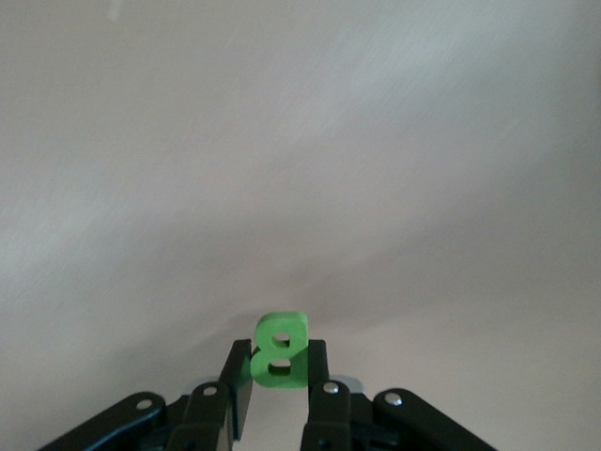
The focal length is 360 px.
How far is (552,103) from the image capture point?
188 millimetres

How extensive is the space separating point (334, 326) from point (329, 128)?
106mm

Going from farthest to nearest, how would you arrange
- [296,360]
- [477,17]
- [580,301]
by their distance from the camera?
1. [580,301]
2. [477,17]
3. [296,360]

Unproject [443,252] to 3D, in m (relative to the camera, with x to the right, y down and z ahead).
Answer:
(0.077, 0.014, 0.197)

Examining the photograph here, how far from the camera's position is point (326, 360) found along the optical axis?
0.454ft

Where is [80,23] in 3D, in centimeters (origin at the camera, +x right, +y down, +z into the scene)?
(-10.6, -9.8, 17.2)

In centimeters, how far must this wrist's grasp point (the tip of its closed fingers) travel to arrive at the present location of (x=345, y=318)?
5.1

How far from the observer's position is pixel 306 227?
0.192m

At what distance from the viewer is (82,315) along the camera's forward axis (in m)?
0.193

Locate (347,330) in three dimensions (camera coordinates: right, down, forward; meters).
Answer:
(0.025, 0.057, 0.201)

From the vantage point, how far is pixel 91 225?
0.187 m

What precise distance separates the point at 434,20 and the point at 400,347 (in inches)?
6.81

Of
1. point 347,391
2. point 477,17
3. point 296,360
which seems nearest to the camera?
point 347,391

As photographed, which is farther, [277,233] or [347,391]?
[277,233]

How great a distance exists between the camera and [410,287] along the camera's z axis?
19.9 cm

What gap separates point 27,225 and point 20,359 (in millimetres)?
74

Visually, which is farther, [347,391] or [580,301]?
[580,301]

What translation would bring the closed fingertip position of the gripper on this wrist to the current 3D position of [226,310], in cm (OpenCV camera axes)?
(-3.0, -1.5, 3.3)

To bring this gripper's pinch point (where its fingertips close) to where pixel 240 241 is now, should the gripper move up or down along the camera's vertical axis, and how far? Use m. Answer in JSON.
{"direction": "up", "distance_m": 0.052}

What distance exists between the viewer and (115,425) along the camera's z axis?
99 mm

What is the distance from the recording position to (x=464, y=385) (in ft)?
0.689

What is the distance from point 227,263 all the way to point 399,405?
116mm

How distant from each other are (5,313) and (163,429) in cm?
14.6

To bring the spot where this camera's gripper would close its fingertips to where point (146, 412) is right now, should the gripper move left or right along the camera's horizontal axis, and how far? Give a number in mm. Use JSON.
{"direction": "left", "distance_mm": 34}

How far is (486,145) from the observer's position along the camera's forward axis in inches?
7.46

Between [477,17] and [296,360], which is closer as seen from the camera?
[296,360]

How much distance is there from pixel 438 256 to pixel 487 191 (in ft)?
0.144
